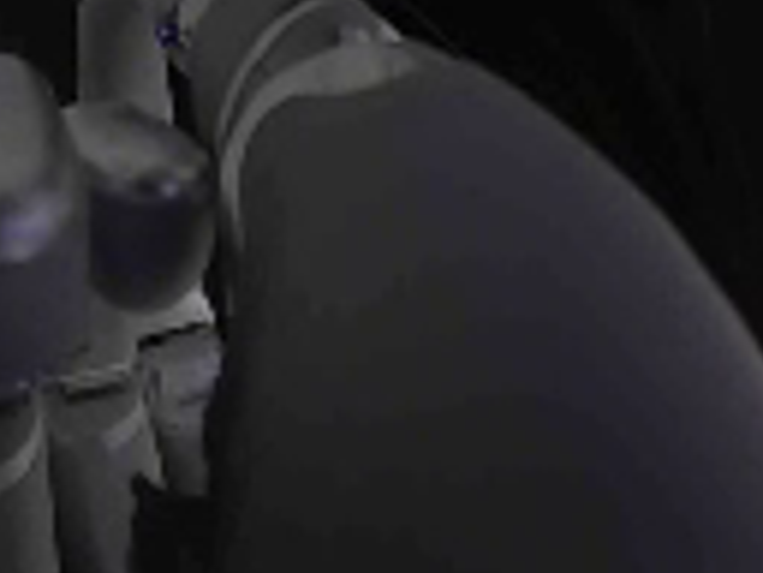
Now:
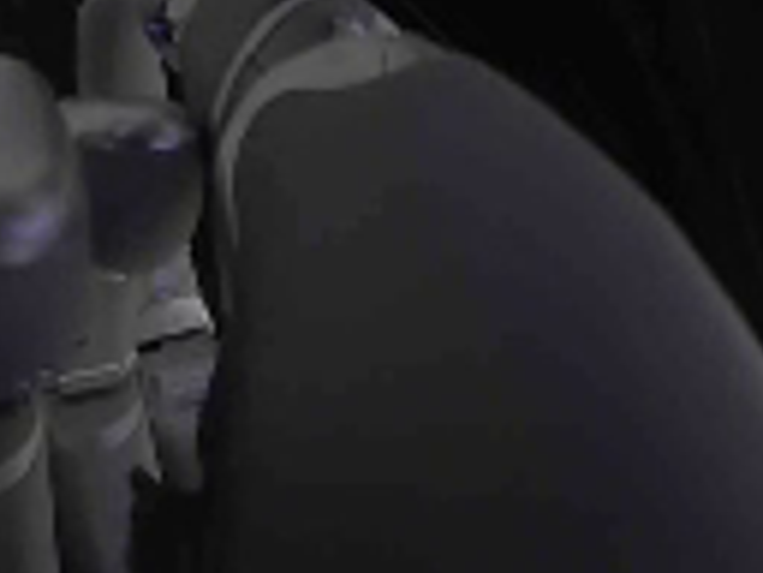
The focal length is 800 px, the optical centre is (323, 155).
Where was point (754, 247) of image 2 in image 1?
[760, 240]
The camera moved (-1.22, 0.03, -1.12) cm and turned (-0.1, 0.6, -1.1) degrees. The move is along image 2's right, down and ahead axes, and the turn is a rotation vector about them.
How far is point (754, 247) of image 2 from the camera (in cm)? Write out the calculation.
Same point in image 1: (760, 240)
Lens distortion: too large to triangulate
Estimated depth ≈ 107.2 cm
